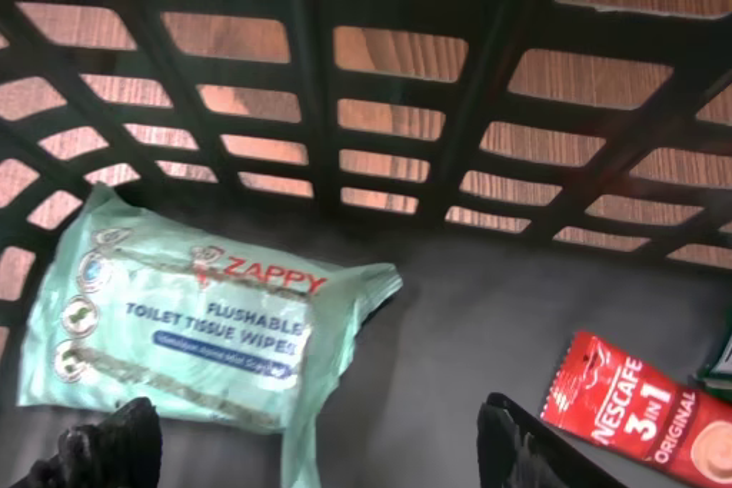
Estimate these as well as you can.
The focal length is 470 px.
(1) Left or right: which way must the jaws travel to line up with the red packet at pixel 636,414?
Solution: Right, I think.
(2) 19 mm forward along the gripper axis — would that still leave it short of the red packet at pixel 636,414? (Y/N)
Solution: Y
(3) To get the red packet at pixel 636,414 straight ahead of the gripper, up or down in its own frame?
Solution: You'd move down.
